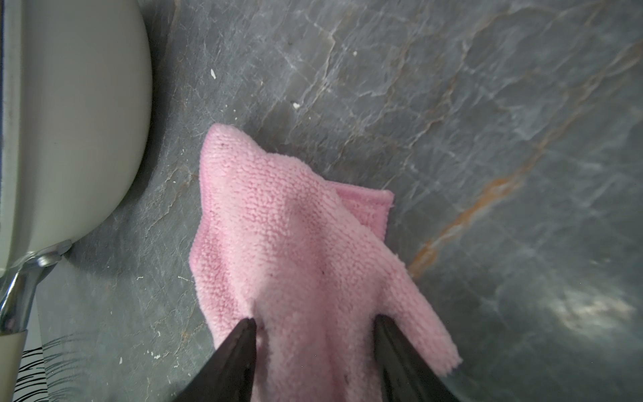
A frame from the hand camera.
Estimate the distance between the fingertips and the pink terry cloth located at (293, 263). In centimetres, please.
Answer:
2.8 centimetres
